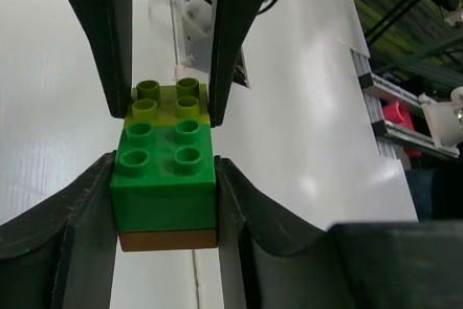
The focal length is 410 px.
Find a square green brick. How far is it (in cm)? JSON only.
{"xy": [162, 185], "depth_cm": 12.0}
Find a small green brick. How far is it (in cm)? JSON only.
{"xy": [180, 102], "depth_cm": 15.4}
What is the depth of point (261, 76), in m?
0.608
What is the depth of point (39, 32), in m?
0.386
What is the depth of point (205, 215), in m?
0.127
